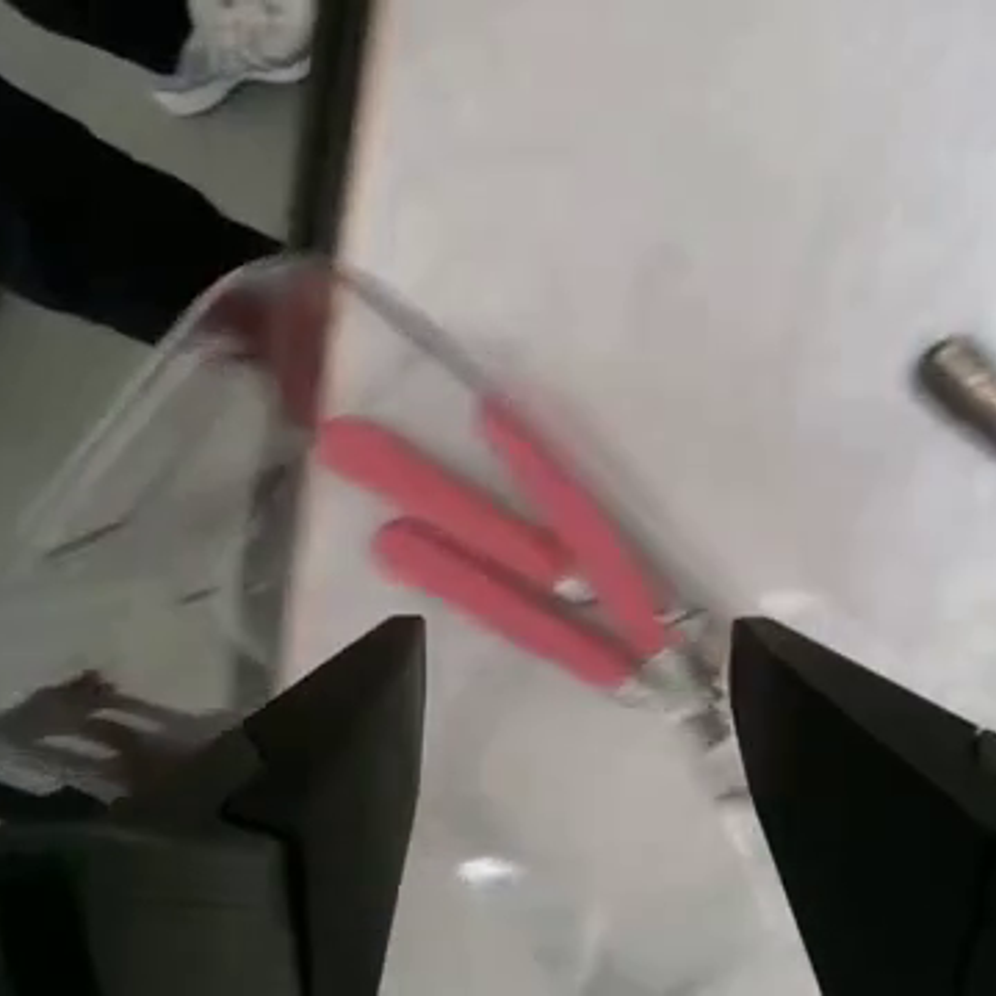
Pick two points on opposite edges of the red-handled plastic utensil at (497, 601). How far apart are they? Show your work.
True span ≈ 10.3 cm
Opposite edges: (377, 532), (631, 678)
Span in the image = √((631 - 377)² + (678 - 532)²) = 293 px
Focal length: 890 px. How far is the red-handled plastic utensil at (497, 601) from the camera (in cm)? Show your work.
Distance = focal length × true span / span in the image = 890 × 10.3 / 293 = 31.3 cm
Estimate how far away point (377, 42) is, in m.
0.301
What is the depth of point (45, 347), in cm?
136.7
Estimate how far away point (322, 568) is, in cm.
33.2
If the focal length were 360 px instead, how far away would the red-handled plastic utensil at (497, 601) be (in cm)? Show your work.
Distance = focal length × true span / span in the image = 360 × 10.3 / 293 = 12.7 cm
